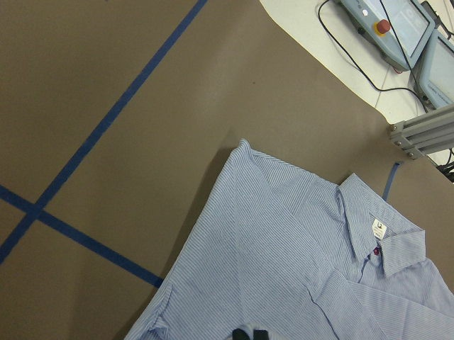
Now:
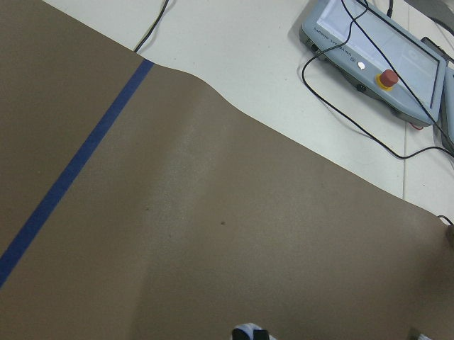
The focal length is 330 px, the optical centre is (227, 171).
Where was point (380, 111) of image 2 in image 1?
[372, 52]
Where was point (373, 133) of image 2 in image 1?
[362, 67]
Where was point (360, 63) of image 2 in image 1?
[364, 10]
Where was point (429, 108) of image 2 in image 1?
[409, 57]
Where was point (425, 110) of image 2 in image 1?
[405, 57]
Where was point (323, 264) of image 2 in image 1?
[306, 121]
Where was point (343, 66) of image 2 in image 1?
[351, 10]
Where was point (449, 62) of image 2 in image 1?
[439, 26]
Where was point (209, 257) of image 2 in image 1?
[244, 98]
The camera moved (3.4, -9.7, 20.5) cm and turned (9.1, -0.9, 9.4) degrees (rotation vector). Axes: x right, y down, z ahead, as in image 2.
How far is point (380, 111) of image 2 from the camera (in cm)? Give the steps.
In image 1: (372, 52)
Lens distortion: small
Corrected for the turn = (372, 52) rotated by (-9.1, 0.9, -9.4) degrees = (355, 87)
Disparity in x = 355 - 380 = -25 px
Pixels from centre = 355 - 227 = 128 px
Depth = (focal length * move right - pixels from centre * move ahead) / disparity = (330 * 3.4 - 128 * 20.5) / (-25) = (1122 - 2624) / (-25) = -1502 / (-25) = 60.1 cm
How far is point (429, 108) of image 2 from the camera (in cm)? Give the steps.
In image 1: (409, 57)
Lens distortion: small
Corrected for the turn = (409, 57) rotated by (-9.1, 0.9, -9.4) degrees = (391, 85)
Disparity in x = 391 - 429 = -38 px
Pixels from centre = 391 - 227 = 164 px
Depth = (focal length * move right - pixels from centre * move ahead) / disparity = (330 * 3.4 - 164 * 20.5) / (-38) = (1122 - 3362) / (-38) = -2240 / (-38) = 58.9 cm
